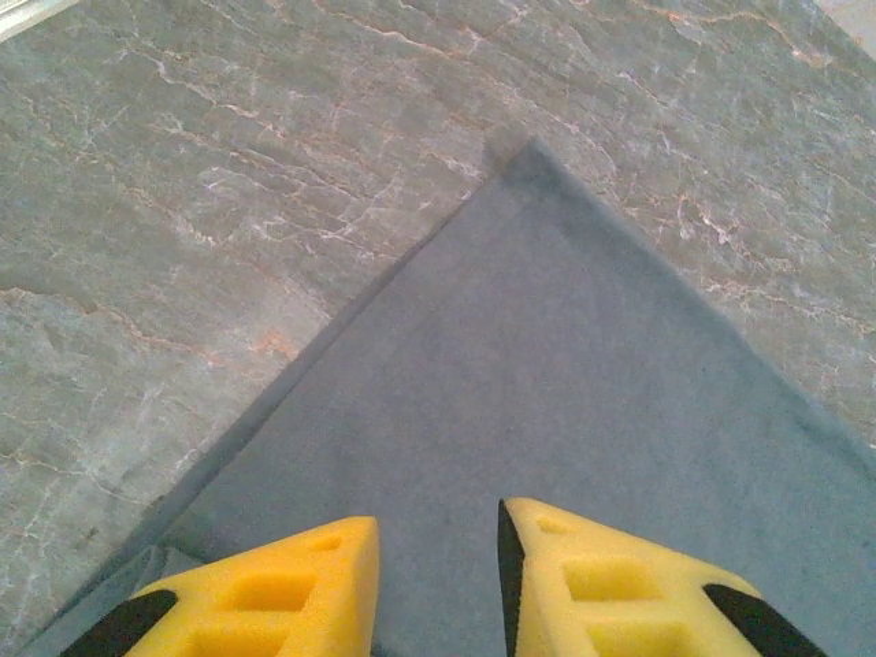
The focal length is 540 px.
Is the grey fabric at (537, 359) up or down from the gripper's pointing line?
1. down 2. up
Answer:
1
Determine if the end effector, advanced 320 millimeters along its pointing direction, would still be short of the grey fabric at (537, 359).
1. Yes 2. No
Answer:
2
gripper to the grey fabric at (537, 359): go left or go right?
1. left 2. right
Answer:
2
